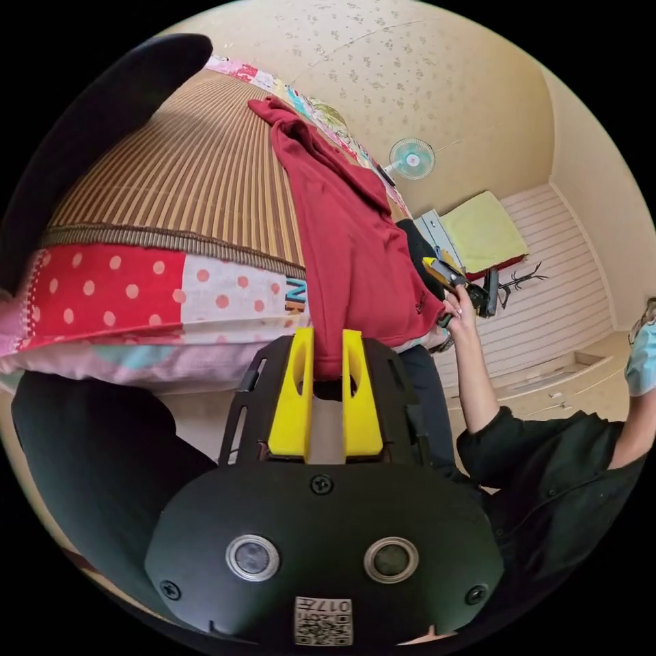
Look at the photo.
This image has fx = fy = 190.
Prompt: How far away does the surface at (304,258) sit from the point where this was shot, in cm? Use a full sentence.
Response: The surface at (304,258) has a depth from the camera of 22.4 centimetres.

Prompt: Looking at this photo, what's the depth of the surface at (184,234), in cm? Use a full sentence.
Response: The estimated depth of the surface at (184,234) from the camera is 11.8 centimetres.

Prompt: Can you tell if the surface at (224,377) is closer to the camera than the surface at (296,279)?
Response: yes

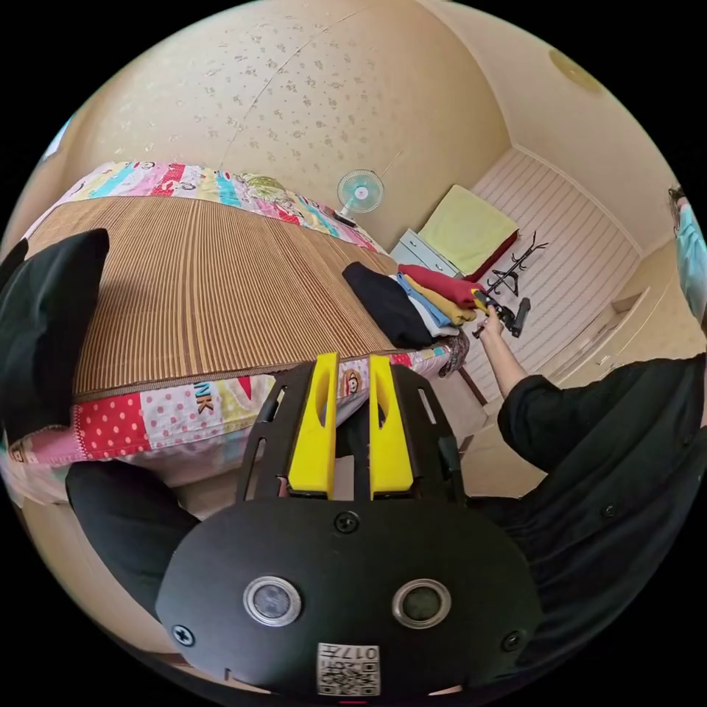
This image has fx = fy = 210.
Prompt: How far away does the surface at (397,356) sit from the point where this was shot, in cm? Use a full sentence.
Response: The surface at (397,356) has a depth from the camera of 76.7 centimetres.

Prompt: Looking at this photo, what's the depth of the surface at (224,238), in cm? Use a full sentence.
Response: The estimated depth of the surface at (224,238) from the camera is 60.4 centimetres.

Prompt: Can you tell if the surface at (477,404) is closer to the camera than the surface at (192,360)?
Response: no

